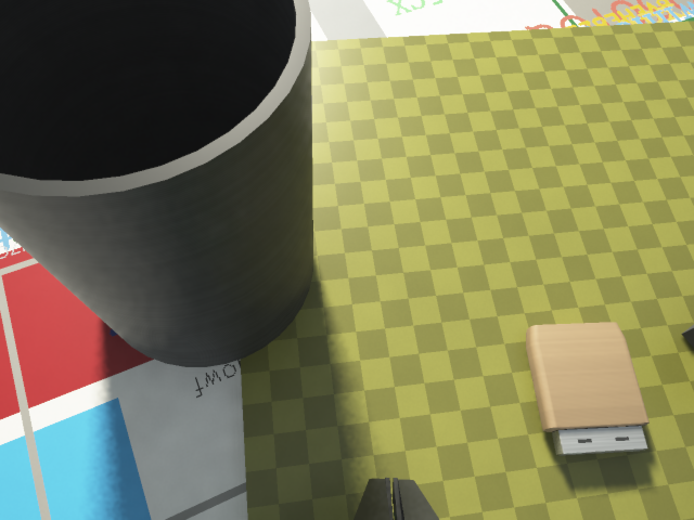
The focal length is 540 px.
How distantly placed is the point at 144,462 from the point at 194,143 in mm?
112

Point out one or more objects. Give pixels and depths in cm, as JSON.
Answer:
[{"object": "mug", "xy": [184, 222], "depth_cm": 10.3}, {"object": "plug", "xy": [587, 388], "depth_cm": 18.4}]

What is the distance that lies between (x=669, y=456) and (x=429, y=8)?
0.227 meters

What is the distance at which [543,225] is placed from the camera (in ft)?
0.725

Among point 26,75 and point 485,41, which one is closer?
point 26,75

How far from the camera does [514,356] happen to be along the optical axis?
19.6cm

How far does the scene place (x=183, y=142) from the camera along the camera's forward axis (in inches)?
7.78

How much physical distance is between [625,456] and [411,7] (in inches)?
8.89

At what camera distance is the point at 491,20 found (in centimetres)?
27.4

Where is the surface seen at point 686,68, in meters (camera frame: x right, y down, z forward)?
(0.167, -0.094, 0.264)

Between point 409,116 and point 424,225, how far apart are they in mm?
56

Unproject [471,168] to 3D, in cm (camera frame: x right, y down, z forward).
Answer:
(5.3, -3.9, 23.1)

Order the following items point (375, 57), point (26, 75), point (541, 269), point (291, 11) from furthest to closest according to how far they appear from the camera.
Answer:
point (375, 57) → point (541, 269) → point (26, 75) → point (291, 11)

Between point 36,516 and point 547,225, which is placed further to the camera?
point 547,225

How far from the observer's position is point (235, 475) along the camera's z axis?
6.95 inches

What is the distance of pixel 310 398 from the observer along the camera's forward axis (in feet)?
0.611

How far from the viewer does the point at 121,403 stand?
18.4 centimetres

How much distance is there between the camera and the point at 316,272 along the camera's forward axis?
20.7cm
